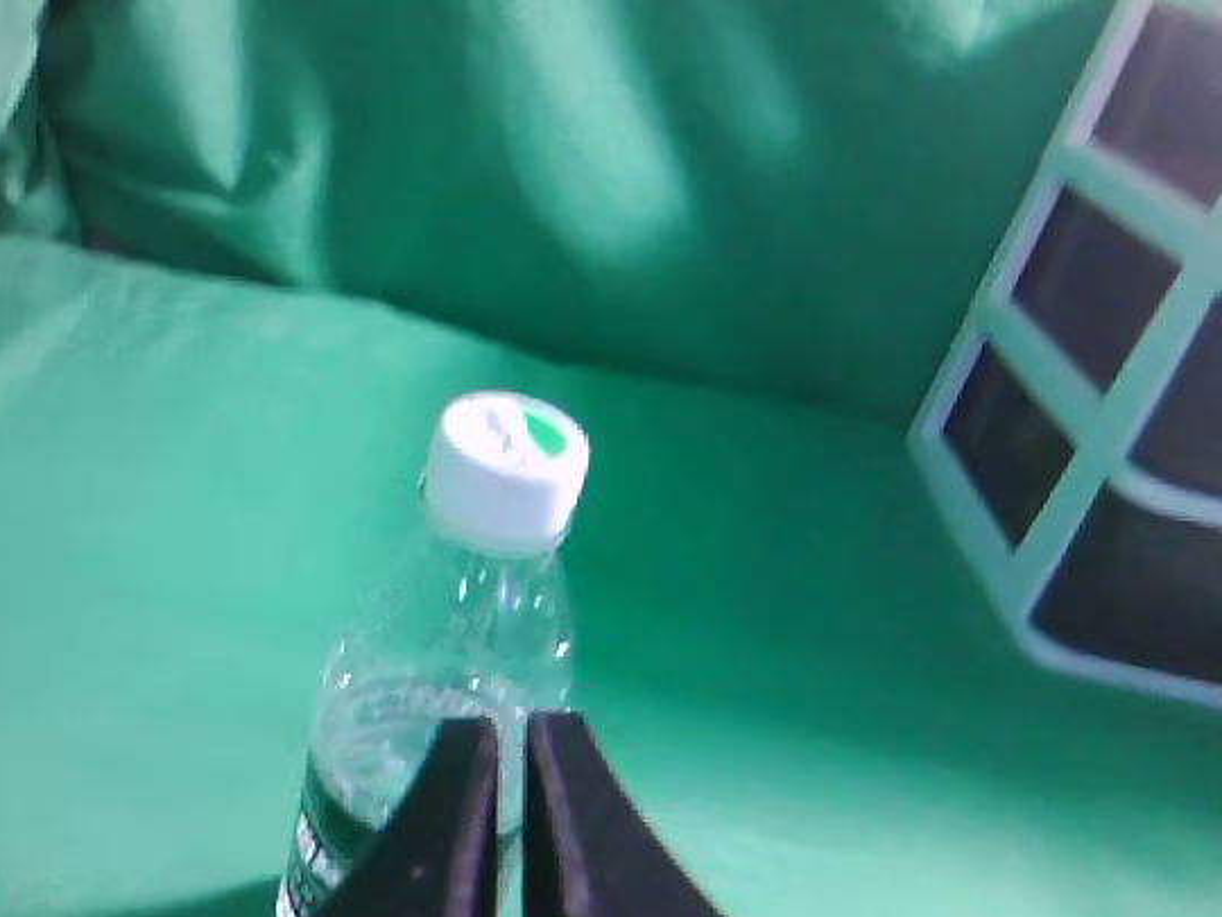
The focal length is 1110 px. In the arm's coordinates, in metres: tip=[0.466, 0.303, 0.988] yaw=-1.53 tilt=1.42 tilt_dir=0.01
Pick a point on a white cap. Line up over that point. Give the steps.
White cap: at (508, 472)
Going straight down, the gripper lands: below the image
Offset right in the image ≈ 0.002 m
Offset up in the image ≈ 0.104 m
Image right, in the arm's axes = (cos(yaw), sin(yaw)) = (cos(-1.53), sin(-1.53)) = (0.041, -0.999)
Image up, in the arm's axes = (-sin(yaw), cos(yaw)) = (0.999, 0.041)
Move = offset right * image right + offset up * image up = 0.002 * (0.041, -0.999) + 0.104 * (0.999, 0.041) = (0.104, 0.002) m
New position = tip + move = (0.466, 0.303) + (0.104, 0.002) = (0.570, 0.305) m
Distance to move = sqrt(0.104^2 + 0.002^2) = 0.104 m
Lined up before moving (within 0.02 m)? 0.104 >= 0.02, so no
